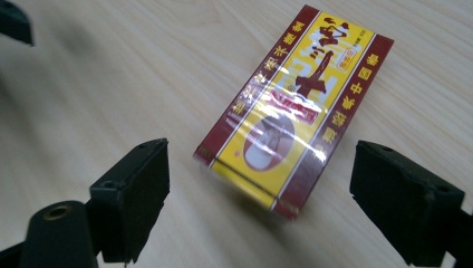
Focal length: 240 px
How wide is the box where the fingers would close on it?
5.8 cm

